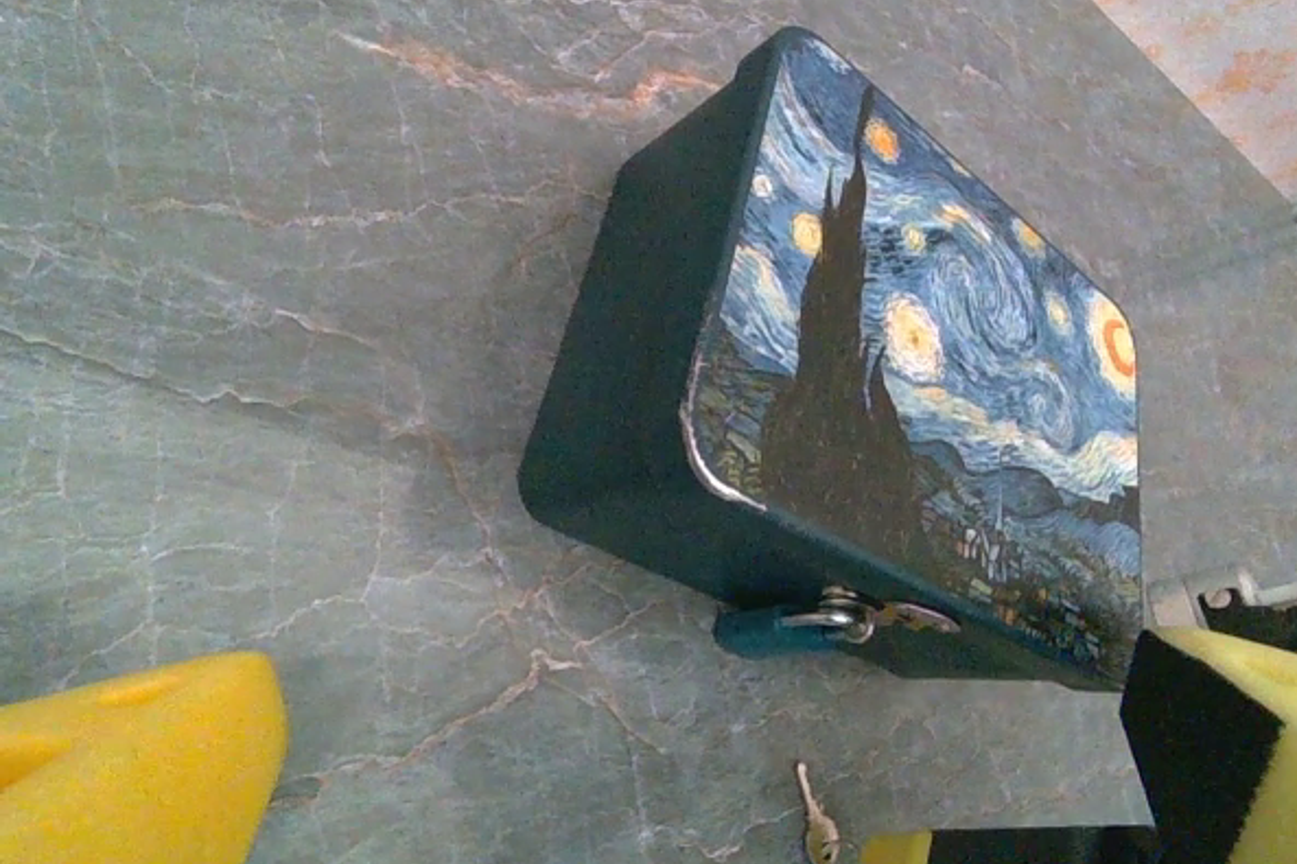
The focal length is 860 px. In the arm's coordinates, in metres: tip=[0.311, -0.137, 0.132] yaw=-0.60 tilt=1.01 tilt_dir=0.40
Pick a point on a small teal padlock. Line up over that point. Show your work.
Small teal padlock: at (792, 626)
Spot straight below the gripper: (334, 674)
Error right in the image ~ 0.109 m
Error up in the image ~ 0.011 m
Image right, in the arm's axes = (cos(yaw), sin(yaw)) = (cos(-0.60), sin(-0.60)) = (0.825, -0.565)
Image up, in the arm's axes = (-sin(yaw), cos(yaw)) = (0.565, 0.825)
Move = error right * image right + error up * image up = 0.109 * (0.825, -0.565) + 0.011 * (0.565, 0.825) = (0.096, -0.053) m
New position = tip + move = (0.311, -0.137) + (0.096, -0.053) = (0.407, -0.190) m
Length of the move = sqrt(0.096**2 + (-0.053)**2) = 0.110 m
Already lined up (within 0.02 m)? 0.110 >= 0.02, so no
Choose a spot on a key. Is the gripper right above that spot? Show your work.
Key: at (821, 834)
Spot straight below the gripper: (334, 674)
Error right in the image ~ 0.144 m
Error up in the image ~ -0.046 m
Image right, in the arm's axes = (cos(yaw), sin(yaw)) = (cos(-0.60), sin(-0.60)) = (0.825, -0.565)
Image up, in the arm's axes = (-sin(yaw), cos(yaw)) = (0.565, 0.825)
Move = error right * image right + error up * image up = 0.144 * (0.825, -0.565) + (-0.046) * (0.565, 0.825) = (0.093, -0.119) m
New position = tip + move = (0.311, -0.137) + (0.093, -0.119) = (0.404, -0.256) m
Length of the move = sqrt(0.093**2 + (-0.119)**2) = 0.151 m
Lined up (within 0.02 m)? 0.151 >= 0.02, so no
